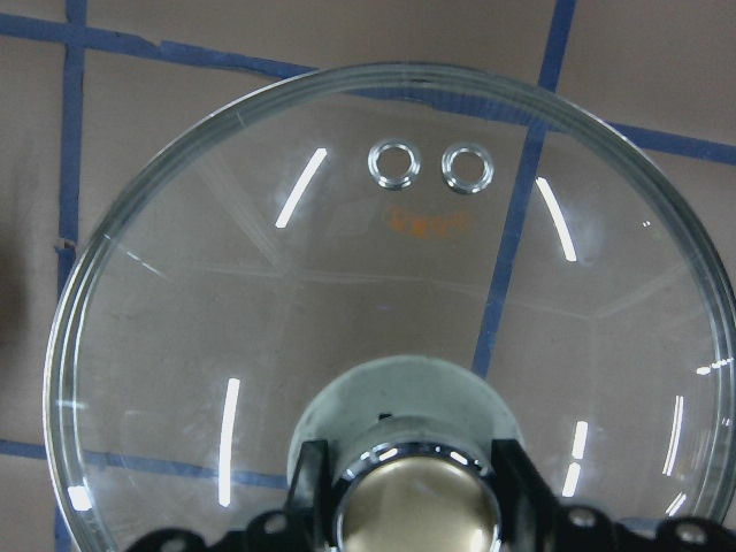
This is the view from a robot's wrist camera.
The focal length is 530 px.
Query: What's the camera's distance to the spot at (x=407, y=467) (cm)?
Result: 13.2 centimetres
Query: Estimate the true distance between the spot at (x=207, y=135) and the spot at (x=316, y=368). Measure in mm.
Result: 148 millimetres
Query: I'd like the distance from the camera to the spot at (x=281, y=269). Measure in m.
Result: 0.276 metres
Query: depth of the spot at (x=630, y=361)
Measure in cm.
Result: 29.0 centimetres
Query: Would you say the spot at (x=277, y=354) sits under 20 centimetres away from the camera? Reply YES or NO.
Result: NO
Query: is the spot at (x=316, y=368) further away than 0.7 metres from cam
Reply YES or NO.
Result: NO
